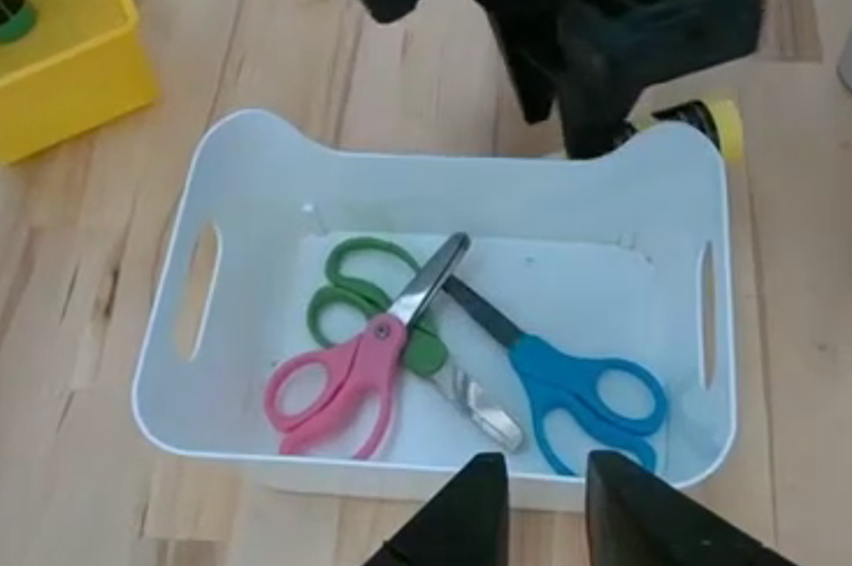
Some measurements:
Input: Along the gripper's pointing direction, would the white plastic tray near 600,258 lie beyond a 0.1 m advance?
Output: yes
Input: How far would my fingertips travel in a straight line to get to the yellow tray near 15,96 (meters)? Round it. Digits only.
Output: 0.36
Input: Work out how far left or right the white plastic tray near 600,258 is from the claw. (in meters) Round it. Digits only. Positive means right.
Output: 0.04
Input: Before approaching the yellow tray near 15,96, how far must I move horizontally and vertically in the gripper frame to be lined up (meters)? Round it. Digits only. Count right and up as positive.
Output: [-0.23, 0.05]
